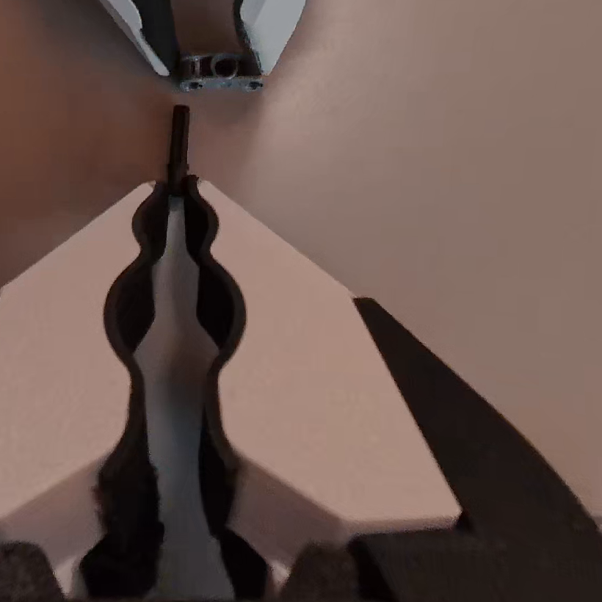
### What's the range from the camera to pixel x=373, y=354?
I'd estimate 89 millimetres.

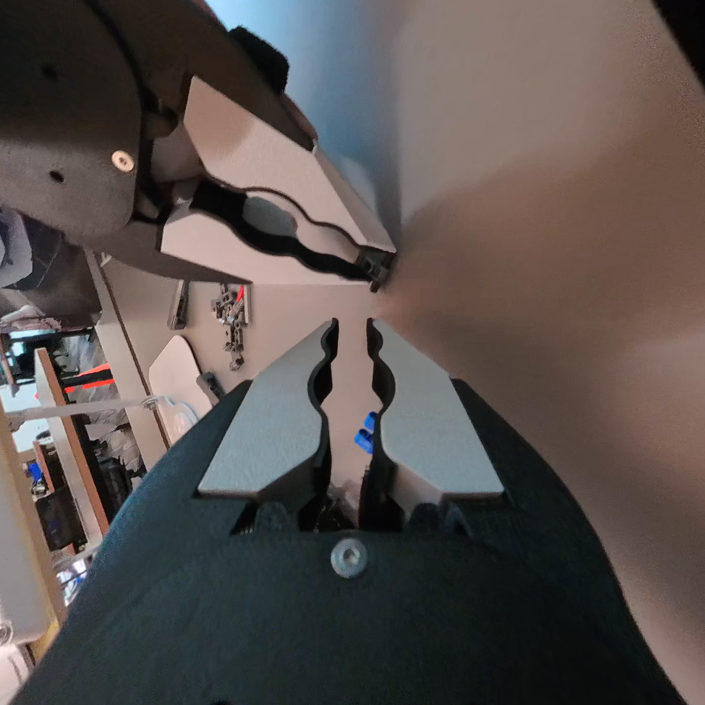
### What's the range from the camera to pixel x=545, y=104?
I'd estimate 111 millimetres.

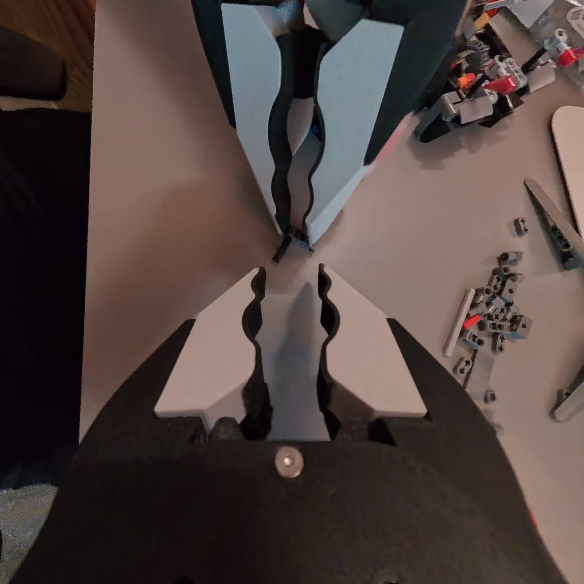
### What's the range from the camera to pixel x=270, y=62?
I'd estimate 93 millimetres.

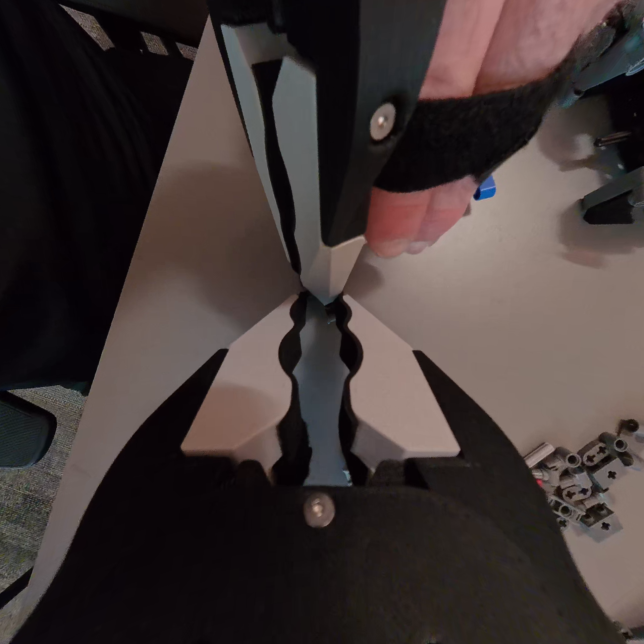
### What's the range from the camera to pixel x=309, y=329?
I'd estimate 156 millimetres.

